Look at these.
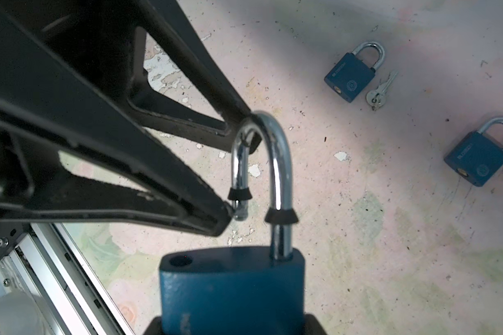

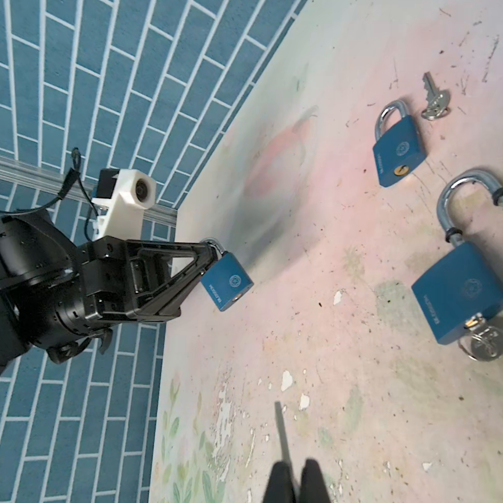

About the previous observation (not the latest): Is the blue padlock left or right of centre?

right

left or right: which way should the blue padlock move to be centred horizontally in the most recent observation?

left

